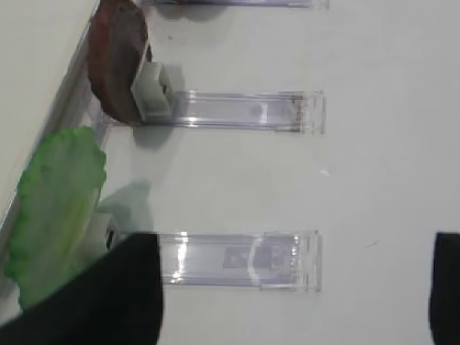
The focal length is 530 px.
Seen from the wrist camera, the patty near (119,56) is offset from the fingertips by 11.8 cm to the left.
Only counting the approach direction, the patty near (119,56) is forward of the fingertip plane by 25.7 cm.
